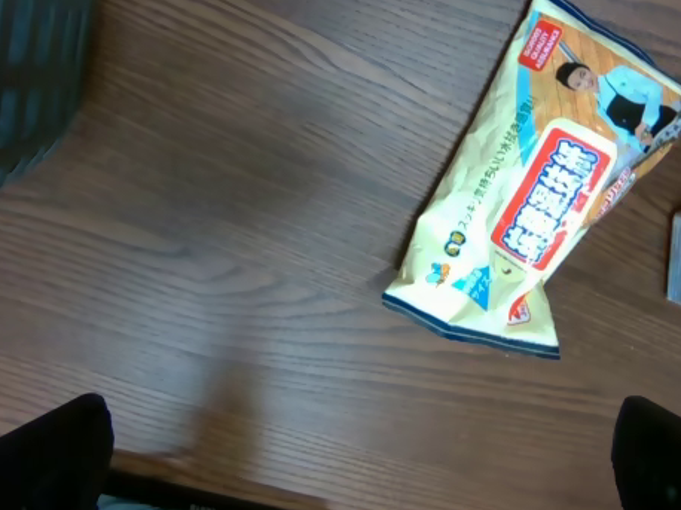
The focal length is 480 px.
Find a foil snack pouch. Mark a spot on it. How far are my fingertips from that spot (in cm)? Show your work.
Where the fingertips would meet: pixel (352, 422), depth ~ 9.5 cm
Foil snack pouch: pixel (583, 116), depth ~ 32.0 cm
Forward = object depth - fingertip depth = 32.0 - 9.5 = 22.5 cm
Right of the fingertips ~ 15.2 cm
Down from the fingertips ~ -12.3 cm
Total distance = sqrt(forward**2 + right**2 + down**2) = sqrt(22.5**2 + 15.2**2 + (-12.3)**2) = 29.8 cm
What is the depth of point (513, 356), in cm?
39.5
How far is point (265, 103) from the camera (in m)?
0.31
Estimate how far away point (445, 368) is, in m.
0.39
